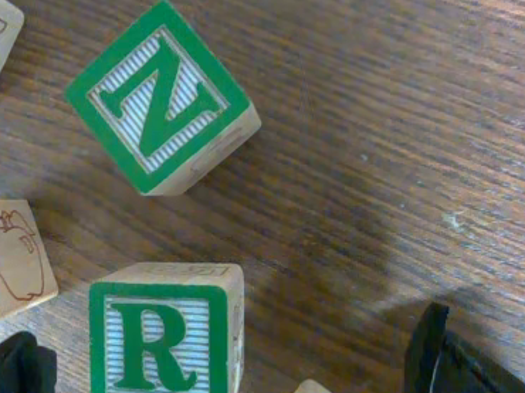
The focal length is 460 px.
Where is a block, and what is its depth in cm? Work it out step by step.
Pixel: (162, 105)
Endpoints: (108, 150), (216, 60)
Size in pixels = √((216 - 108)² + (150 - 60)²) = 141 px
Actual size ≈ 2.9 cm
Depth = focal length × actual size / size in pixels = 460 × 2.9 / 141 = 9.5 cm
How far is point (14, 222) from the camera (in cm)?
12.5
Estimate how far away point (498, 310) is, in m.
0.11
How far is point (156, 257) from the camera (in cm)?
12.8
